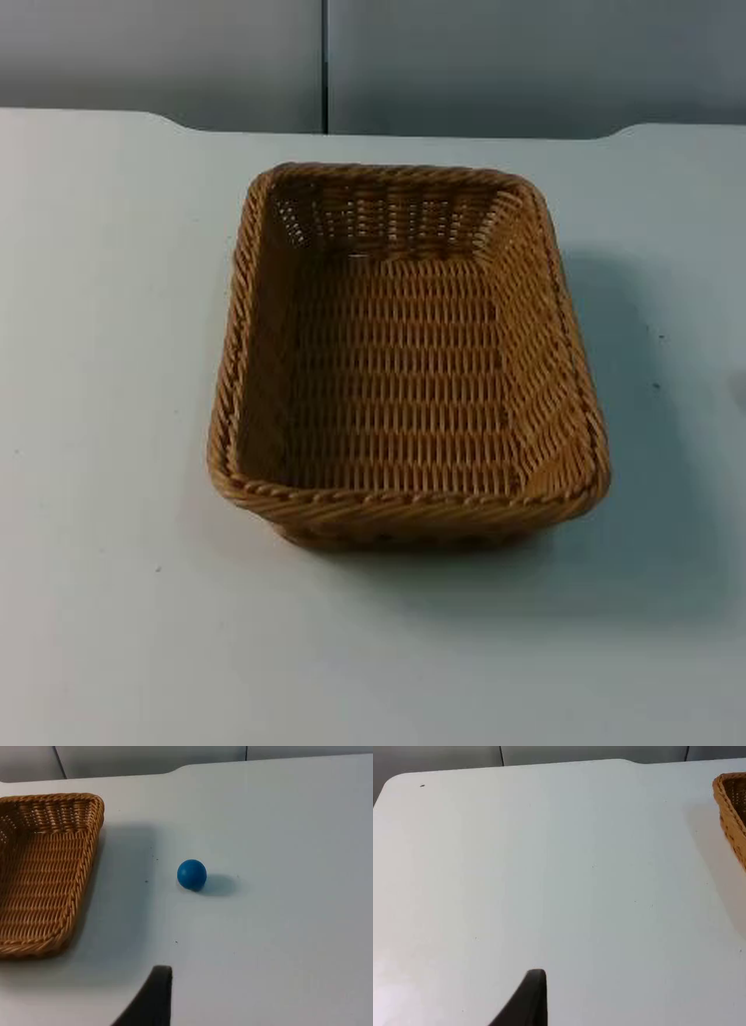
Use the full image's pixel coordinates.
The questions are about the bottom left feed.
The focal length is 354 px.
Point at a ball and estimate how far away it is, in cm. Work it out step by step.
Pixel: (192, 875)
Endpoints: (192, 859), (192, 890)
Apparent span = 890 - 859 = 31 px
Physical span: about 4.3 cm
Distance = focal length * physical span / apparent span = 354 * 4.3 / 31 = 49.1 cm
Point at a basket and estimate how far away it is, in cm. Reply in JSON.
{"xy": [41, 871], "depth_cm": 52.8}
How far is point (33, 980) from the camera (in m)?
0.42
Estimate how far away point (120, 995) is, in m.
0.40
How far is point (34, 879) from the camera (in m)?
0.52
